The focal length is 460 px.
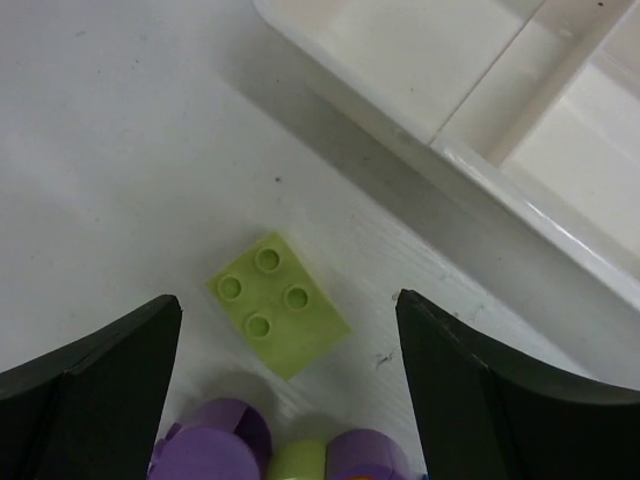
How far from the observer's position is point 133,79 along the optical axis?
196 millimetres

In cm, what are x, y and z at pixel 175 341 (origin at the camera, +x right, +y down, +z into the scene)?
(-4.6, 3.2, 14.3)

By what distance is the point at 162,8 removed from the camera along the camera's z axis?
0.20 meters

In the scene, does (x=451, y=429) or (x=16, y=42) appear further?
(x=16, y=42)

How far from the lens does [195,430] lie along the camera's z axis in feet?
0.53

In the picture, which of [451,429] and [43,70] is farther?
[43,70]

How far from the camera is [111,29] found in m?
0.20

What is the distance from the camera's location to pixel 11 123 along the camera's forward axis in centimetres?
19.8

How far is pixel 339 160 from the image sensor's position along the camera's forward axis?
7.59 inches

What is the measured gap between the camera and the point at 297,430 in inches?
7.58

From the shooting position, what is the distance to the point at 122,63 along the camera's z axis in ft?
0.64

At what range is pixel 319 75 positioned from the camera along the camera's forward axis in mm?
173

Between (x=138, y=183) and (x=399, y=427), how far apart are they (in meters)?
0.15

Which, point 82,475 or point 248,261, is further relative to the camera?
point 248,261

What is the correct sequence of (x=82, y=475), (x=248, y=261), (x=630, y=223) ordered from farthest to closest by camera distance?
(x=630, y=223), (x=248, y=261), (x=82, y=475)

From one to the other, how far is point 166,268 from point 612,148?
0.621 feet

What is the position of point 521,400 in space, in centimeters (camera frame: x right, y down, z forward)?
(2.9, 2.3, 6.6)

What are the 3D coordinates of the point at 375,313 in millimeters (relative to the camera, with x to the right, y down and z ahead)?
(23, 31, 192)

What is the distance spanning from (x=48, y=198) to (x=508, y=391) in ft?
0.65

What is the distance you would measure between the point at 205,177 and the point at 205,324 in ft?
0.20

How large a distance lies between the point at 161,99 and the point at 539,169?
0.16 meters

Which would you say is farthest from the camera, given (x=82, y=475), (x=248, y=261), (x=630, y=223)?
(x=630, y=223)

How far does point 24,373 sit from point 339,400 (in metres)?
0.13
